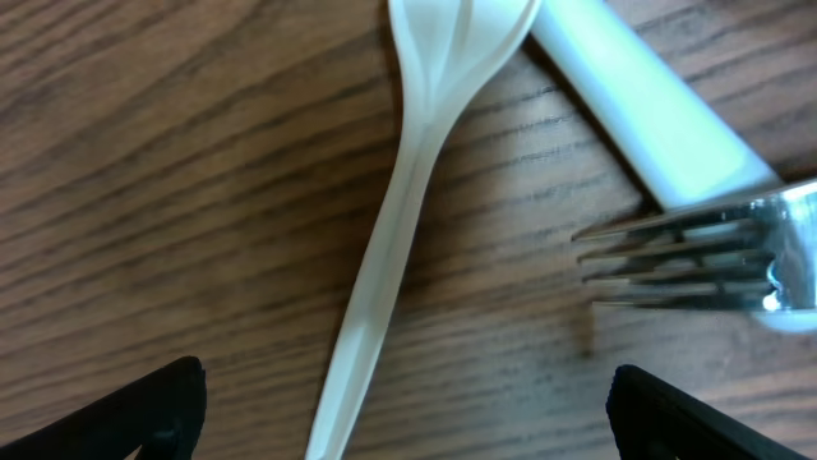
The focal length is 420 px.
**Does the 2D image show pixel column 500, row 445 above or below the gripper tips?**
below

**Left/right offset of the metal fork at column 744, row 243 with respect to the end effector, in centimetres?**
6.8 centimetres right

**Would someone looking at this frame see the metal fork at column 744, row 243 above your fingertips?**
yes

